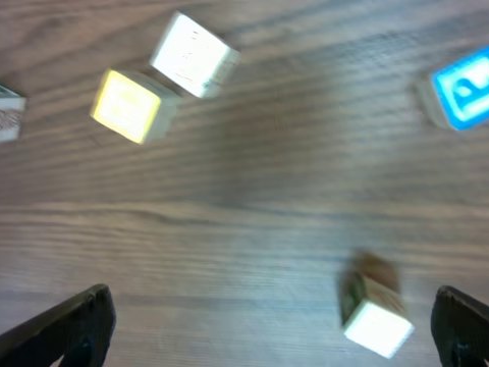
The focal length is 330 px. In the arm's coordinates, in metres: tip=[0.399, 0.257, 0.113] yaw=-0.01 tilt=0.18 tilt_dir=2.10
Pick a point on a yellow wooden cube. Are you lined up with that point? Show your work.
Yellow wooden cube: at (134, 106)
Going straight down, the gripper lands at: (289, 186)
Offset right in the picture ~ -0.082 m
Offset up in the picture ~ 0.050 m
Picture right, in the arm's axes = (cos(yaw), sin(yaw)) = (cos(-0.01), sin(-0.01)) = (1.000, -0.010)
Picture up, in the arm's axes = (-sin(yaw), cos(yaw)) = (0.010, 1.000)
Move = offset right * picture right + offset up * picture up = -0.082 * (1.000, -0.010) + 0.050 * (0.010, 1.000) = (-0.082, 0.051) m
Goal = tip + move = (0.399, 0.257) + (-0.082, 0.051) = (0.317, 0.308) m
Length of the move = sqrt((-0.082)**2 + 0.051**2) = 0.097 m
Lined up (within 0.02 m)? 0.097 >= 0.02, so no
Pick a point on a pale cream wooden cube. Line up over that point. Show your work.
Pale cream wooden cube: at (379, 327)
Going straight down, the gripper lands at: (289, 186)
Offset right in the picture ~ 0.055 m
Offset up in the picture ~ -0.074 m
Picture right, in the arm's axes = (cos(yaw), sin(yaw)) = (cos(-0.01), sin(-0.01)) = (1.000, -0.010)
Picture up, in the arm's axes = (-sin(yaw), cos(yaw)) = (0.010, 1.000)
Move = offset right * picture right + offset up * picture up = 0.055 * (1.000, -0.010) + (-0.074) * (0.010, 1.000) = (0.054, -0.075) m
Goal = tip + move = (0.399, 0.257) + (0.054, -0.075) = (0.453, 0.182) m
Length of the move = sqrt(0.054**2 + (-0.075)**2) = 0.092 m
Already lined up (within 0.02 m)? 0.092 >= 0.02, so no
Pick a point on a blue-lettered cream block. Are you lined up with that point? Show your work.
Blue-lettered cream block: at (468, 92)
Going straight down, the gripper lands at: (289, 186)
Offset right in the picture ~ 0.082 m
Offset up in the picture ~ 0.059 m
Picture right, in the arm's axes = (cos(yaw), sin(yaw)) = (cos(-0.01), sin(-0.01)) = (1.000, -0.010)
Picture up, in the arm's axes = (-sin(yaw), cos(yaw)) = (0.010, 1.000)
Move = offset right * picture right + offset up * picture up = 0.082 * (1.000, -0.010) + 0.059 * (0.010, 1.000) = (0.083, 0.058) m
Goal = tip + move = (0.399, 0.257) + (0.083, 0.058) = (0.482, 0.315) m
Length of the move = sqrt(0.083**2 + 0.058**2) = 0.101 m
Lined up (within 0.02 m)? 0.101 >= 0.02, so no
